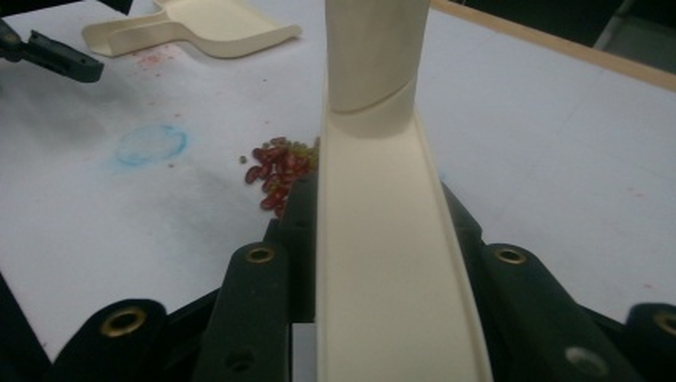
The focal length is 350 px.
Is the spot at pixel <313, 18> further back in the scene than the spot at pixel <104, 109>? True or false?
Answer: true
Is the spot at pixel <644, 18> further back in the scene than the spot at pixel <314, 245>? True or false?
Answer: true
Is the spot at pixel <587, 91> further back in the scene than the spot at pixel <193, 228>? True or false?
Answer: true
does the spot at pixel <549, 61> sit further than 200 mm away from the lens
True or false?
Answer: true
